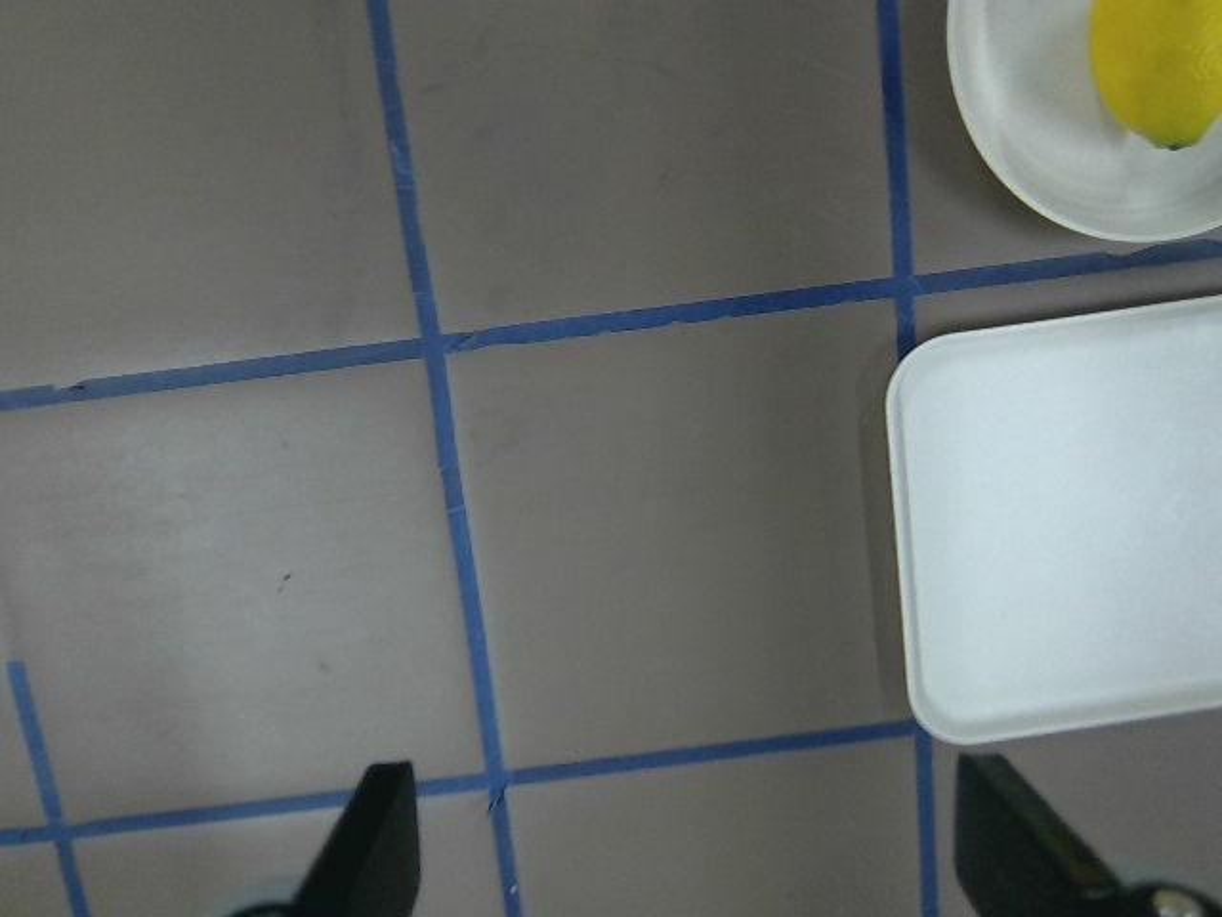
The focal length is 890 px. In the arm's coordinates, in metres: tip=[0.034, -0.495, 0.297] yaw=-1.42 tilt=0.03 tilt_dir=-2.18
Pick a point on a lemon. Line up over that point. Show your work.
Lemon: pixel (1156, 48)
Where the gripper would land: (626, 492)
Gap right in the image ≈ 0.225 m
Gap up in the image ≈ 0.193 m
Image right, in the arm's axes = (cos(yaw), sin(yaw)) = (cos(-1.42), sin(-1.42)) = (0.150, -0.989)
Image up, in the arm's axes = (-sin(yaw), cos(yaw)) = (0.989, 0.150)
Move = gap right * image right + gap up * image up = 0.225 * (0.150, -0.989) + 0.193 * (0.989, 0.150) = (0.225, -0.194) m
Target = tip + move = (0.034, -0.495) + (0.225, -0.194) = (0.259, -0.689) m
Length of the move = sqrt(0.225^2 + (-0.194)^2) = 0.297 m
Lined up before the move (within 0.02 m)? 0.297 >= 0.02, so no
